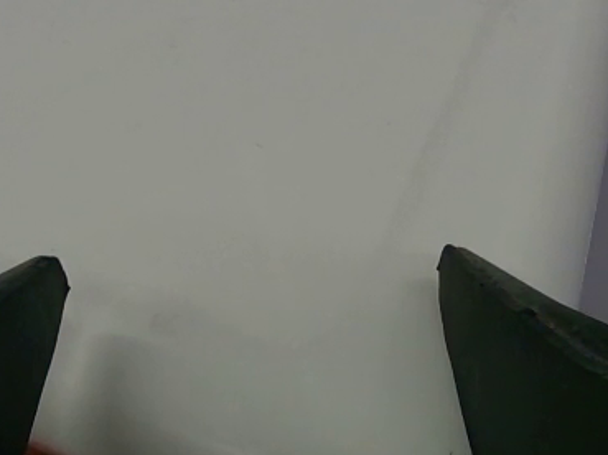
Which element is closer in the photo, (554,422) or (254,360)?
(554,422)

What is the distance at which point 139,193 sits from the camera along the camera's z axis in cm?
18.5

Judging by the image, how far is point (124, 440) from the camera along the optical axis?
0.135 metres

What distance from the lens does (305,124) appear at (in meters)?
0.194

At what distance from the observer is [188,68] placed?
0.225m

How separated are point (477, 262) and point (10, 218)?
0.131 m

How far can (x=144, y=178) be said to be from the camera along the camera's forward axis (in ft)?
0.620

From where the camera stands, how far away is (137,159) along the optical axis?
0.196 m

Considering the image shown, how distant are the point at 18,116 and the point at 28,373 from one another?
125 mm

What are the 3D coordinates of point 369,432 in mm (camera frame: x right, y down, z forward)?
(12, 39, 127)

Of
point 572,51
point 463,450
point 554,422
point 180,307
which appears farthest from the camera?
point 572,51

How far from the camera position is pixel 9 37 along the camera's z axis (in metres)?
0.264

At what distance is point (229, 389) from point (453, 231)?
0.064 meters

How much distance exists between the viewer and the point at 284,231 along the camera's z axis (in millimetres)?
166

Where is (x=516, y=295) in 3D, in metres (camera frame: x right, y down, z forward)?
(0.035, 0.011, 0.111)

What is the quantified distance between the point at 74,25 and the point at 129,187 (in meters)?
0.114

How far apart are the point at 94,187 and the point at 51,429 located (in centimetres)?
7.4

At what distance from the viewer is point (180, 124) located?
0.670ft

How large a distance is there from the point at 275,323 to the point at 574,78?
0.114 m

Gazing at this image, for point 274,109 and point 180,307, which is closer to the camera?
point 180,307

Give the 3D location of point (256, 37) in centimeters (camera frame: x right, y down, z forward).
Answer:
(-1.7, -6.9, 23.2)

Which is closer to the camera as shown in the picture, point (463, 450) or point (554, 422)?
point (554, 422)

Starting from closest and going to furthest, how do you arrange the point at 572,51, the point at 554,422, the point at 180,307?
the point at 554,422, the point at 180,307, the point at 572,51
